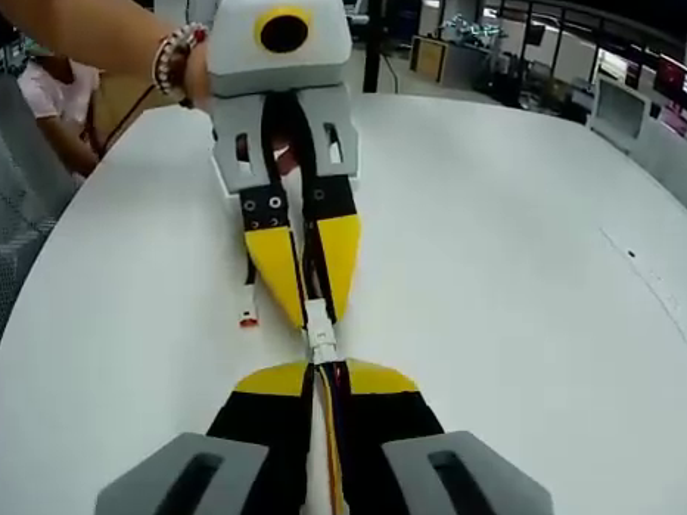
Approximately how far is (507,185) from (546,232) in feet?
0.279

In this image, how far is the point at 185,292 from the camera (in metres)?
0.176

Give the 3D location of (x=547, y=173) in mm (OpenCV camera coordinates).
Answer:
(296, -111, 367)

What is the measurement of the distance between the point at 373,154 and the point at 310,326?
253 mm

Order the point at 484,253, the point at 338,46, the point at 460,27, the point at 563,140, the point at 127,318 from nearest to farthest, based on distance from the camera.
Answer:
the point at 338,46
the point at 127,318
the point at 484,253
the point at 563,140
the point at 460,27

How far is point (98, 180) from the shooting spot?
260 mm

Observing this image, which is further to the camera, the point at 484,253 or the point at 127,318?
the point at 484,253

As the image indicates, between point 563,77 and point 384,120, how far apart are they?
495.2cm

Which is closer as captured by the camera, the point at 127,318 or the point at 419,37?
the point at 127,318

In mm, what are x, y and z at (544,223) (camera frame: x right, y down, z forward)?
(207, -29, 271)

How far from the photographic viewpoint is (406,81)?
3913 millimetres

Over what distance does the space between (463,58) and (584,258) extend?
499.4cm

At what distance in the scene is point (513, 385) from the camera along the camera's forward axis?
0.489 feet

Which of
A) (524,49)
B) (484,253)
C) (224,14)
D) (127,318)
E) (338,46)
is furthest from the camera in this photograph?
(524,49)

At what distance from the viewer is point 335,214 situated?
14.6 cm

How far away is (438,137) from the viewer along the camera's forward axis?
404mm

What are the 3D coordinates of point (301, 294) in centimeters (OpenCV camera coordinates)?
(-1.9, 1.7, 14.3)

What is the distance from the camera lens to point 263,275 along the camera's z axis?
13.9 centimetres

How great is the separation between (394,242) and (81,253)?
0.817 feet

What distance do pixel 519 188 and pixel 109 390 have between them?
0.413 meters

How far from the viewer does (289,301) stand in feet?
0.457

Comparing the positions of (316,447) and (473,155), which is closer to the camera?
(316,447)

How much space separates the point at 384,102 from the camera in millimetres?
512
